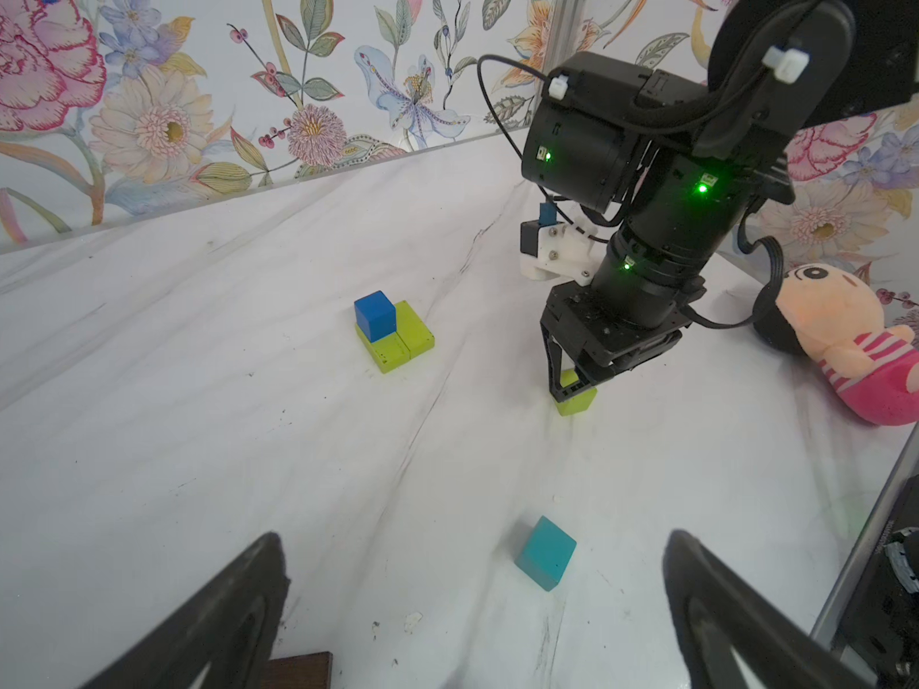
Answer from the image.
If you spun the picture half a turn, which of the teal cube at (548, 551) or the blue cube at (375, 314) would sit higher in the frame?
The teal cube
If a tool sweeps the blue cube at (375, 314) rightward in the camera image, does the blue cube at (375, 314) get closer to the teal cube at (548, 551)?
Yes
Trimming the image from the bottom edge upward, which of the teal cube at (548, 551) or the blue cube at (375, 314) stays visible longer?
The blue cube
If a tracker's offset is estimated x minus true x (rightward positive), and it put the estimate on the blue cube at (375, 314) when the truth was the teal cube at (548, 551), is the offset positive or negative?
Negative
